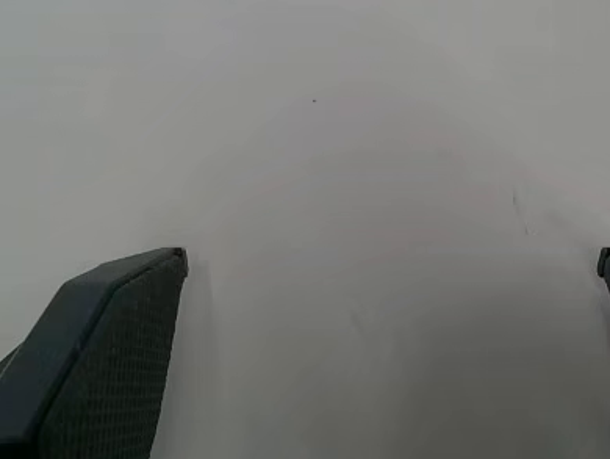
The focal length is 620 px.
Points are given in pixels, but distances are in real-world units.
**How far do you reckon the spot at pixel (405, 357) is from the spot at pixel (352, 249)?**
2.2 centimeters

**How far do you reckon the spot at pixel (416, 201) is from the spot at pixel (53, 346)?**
7.2 centimeters

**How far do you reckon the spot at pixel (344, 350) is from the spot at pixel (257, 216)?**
3.1 centimeters

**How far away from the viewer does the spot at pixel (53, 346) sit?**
6.6 centimeters

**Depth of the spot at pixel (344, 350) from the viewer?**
10.2 centimeters

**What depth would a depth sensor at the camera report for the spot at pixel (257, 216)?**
11.7 centimeters

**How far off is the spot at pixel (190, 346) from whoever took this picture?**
10.3 centimeters

